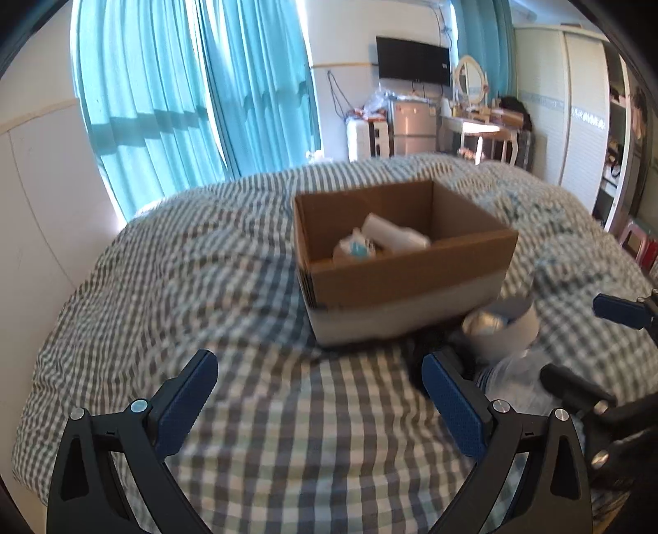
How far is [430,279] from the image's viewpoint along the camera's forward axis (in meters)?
0.200

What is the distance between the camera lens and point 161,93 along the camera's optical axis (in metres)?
0.939

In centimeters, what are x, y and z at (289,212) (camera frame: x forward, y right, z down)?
(49.3, -6.0, -13.8)

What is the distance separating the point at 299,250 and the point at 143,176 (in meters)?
1.205

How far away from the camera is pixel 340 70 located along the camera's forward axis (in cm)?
163.3

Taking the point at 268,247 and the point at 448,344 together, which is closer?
the point at 448,344

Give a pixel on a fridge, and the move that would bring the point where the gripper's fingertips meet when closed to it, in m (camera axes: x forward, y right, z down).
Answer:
[411, 127], offset (1.573, 0.763, -1.300)

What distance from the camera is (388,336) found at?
23.3 centimetres

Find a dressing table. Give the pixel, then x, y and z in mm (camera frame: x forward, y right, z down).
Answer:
[485,132], at (1101, 1026, -921)

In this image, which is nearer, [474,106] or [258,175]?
[258,175]

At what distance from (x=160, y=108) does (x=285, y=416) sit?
5.272 feet

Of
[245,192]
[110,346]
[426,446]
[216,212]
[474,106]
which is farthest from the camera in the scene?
[474,106]

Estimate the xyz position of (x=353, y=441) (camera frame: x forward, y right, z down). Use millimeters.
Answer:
(145, 23, 108)

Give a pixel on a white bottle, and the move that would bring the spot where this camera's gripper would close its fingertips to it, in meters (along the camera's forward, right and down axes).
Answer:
[395, 236], offset (0.201, 0.104, -0.096)

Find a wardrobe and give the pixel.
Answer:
[588, 107]

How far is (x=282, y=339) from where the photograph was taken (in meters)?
0.237

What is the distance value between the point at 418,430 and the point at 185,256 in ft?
1.265

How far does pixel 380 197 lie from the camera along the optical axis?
1.137 ft

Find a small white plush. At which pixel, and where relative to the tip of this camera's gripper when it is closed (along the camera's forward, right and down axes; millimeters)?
(356, 247), offset (192, 48, -79)

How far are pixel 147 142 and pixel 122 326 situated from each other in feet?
3.646

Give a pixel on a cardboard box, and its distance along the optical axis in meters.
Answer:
[407,271], 0.191 meters

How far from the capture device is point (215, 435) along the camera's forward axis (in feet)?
0.467

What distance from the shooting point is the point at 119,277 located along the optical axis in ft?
1.354
